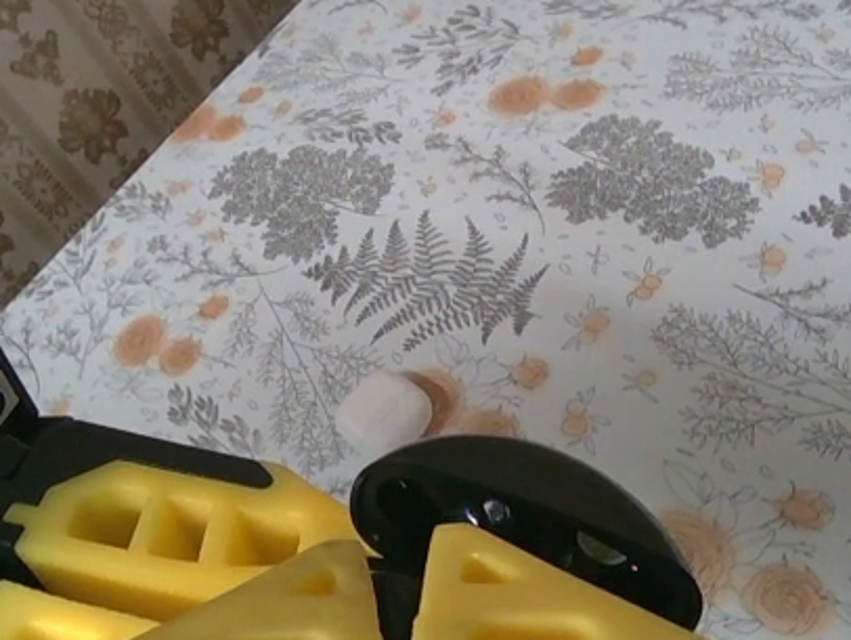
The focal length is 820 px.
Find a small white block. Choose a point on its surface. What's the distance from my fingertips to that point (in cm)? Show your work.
Where the fingertips would meet: at (393, 580), depth: about 9.3 cm
Small white block: at (384, 414), depth: about 41.8 cm
Forward = object depth - fingertip depth = 41.8 - 9.3 = 32.5 cm
Right of the fingertips: about -0.1 cm
Down from the fingertips: about 3.9 cm
Total distance = sqrt(forward^2 + right^2 + down^2) = sqrt(32.5^2 + (-0.1)^2 + 3.9^2) = 32.7 cm
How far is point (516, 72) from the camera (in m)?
0.582
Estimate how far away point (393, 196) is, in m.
0.548
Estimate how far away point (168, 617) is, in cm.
11.7
